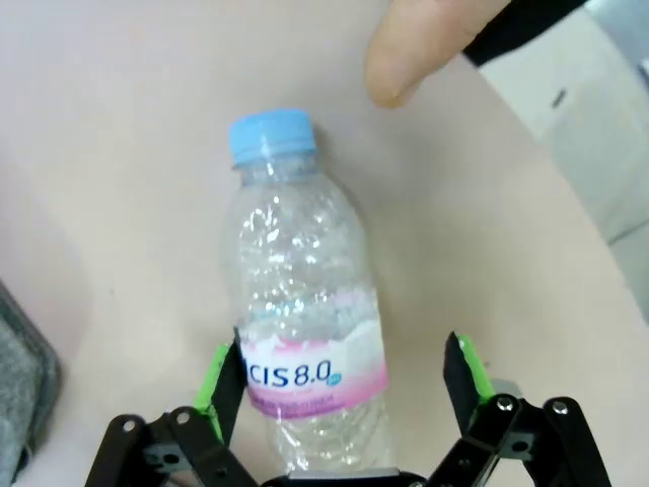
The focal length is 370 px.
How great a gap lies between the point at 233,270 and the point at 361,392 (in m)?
0.062

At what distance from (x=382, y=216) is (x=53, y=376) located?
0.209m

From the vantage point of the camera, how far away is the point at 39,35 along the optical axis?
5.82 inches

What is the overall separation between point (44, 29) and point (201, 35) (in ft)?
0.382

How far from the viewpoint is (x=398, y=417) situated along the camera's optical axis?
6.85 inches

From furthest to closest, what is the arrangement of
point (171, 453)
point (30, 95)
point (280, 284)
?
point (30, 95) → point (280, 284) → point (171, 453)

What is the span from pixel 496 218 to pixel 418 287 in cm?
4.9

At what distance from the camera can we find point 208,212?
6.38 inches

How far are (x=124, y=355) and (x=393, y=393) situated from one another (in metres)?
0.142

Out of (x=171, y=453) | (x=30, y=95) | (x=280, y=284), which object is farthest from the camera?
(x=30, y=95)

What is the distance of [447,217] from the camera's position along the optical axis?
0.160 metres

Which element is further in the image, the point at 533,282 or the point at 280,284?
the point at 533,282

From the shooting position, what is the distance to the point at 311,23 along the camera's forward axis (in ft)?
0.488

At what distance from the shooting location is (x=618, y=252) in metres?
0.160

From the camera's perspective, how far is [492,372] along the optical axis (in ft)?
0.557

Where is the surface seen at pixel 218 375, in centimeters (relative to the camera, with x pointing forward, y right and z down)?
(12.2, -3.7, 4.2)

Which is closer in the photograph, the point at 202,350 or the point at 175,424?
the point at 175,424

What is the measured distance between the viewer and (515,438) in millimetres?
83

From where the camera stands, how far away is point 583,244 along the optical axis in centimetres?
16.0

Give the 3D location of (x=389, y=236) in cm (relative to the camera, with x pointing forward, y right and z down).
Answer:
(16.2, 2.9, -0.8)

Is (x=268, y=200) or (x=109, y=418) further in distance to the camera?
(x=109, y=418)

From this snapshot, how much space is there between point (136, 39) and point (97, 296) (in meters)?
0.135

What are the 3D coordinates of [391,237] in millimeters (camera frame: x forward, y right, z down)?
(162, 30, -7)
